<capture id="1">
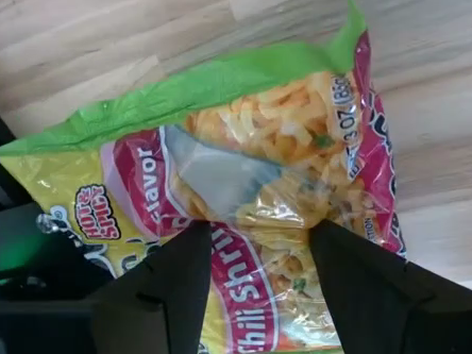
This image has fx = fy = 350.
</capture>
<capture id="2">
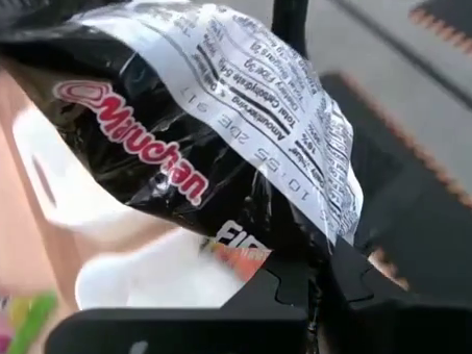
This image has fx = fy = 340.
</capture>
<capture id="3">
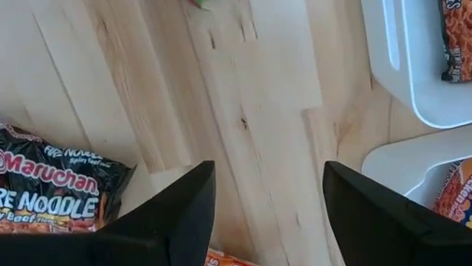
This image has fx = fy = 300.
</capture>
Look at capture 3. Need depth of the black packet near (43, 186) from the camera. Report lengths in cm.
26.7 cm
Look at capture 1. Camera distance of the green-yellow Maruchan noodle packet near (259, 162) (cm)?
9.3 cm
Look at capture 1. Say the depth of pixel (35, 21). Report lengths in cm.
10.6 cm
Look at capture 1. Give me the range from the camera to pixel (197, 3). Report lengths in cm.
9.8 cm
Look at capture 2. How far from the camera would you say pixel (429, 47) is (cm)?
164.8 cm
